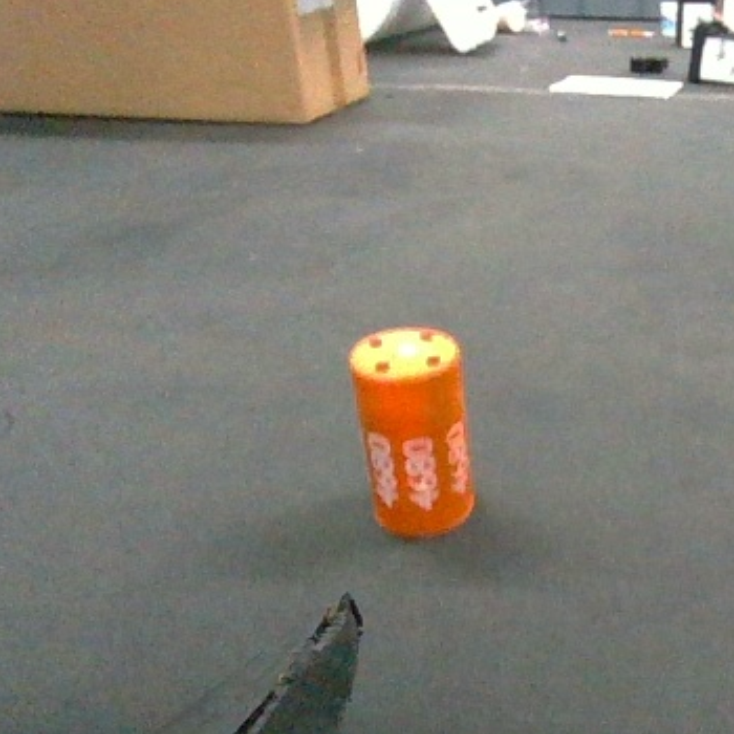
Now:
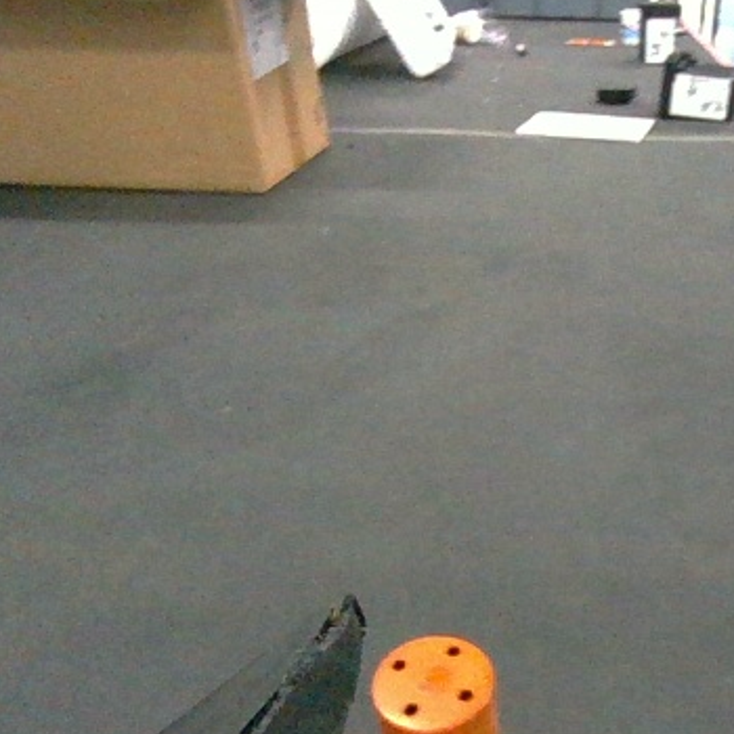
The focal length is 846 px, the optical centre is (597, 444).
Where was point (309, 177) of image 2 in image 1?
[348, 116]
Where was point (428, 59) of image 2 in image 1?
[470, 37]
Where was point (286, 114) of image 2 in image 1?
[328, 53]
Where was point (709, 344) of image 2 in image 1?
[714, 230]
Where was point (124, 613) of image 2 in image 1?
[142, 380]
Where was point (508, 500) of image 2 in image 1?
[505, 321]
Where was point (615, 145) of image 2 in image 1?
[643, 100]
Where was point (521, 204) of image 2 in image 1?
[546, 135]
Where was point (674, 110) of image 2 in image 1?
[703, 74]
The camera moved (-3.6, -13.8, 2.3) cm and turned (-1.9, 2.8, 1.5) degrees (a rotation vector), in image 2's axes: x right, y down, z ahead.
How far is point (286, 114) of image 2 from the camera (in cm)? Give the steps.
In image 1: (328, 53)
Lens distortion: small
With the camera's turn undone = (328, 53) rotated by (1.9, -2.8, -1.5) degrees = (266, 19)
Disparity in y = 19 - 114 = -95 px
Pixels from centre = 19 - 444 = -425 px
Depth = (focal length * move down - pixels from centre * move ahead) / disparity = (846 * (-13.8) - (-425) * 2.3) / (-95) = (-11674.8 - (-977.5)) / (-95) = -10697.3 / (-95) = 112.6 cm
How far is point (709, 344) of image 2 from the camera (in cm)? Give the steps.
In image 1: (714, 230)
Lens distortion: small
With the camera's turn undone = (714, 230) rotated by (1.9, -2.8, -1.5) degrees = (667, 199)
Disparity in y = 199 - 344 = -145 px
Pixels from centre = 199 - 444 = -245 px
Depth = (focal length * move down - pixels from centre * move ahead) / disparity = (846 * (-13.8) - (-245) * 2.3) / (-145) = (-11674.8 - (-563.5)) / (-145) = -11111.3 / (-145) = 76.6 cm
